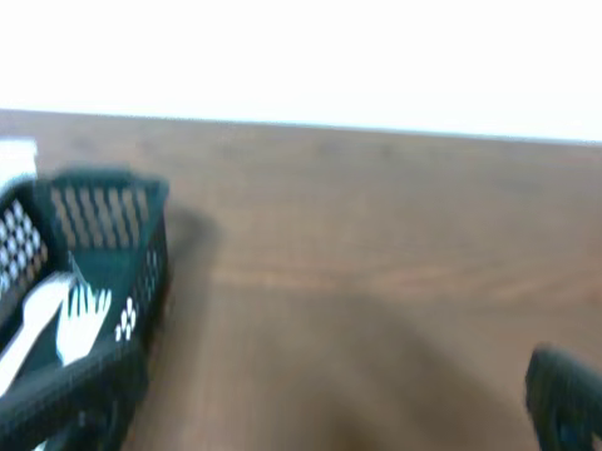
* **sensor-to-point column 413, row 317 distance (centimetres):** 35.4
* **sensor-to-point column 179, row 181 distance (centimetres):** 50.9
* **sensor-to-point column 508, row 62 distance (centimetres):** 55.7
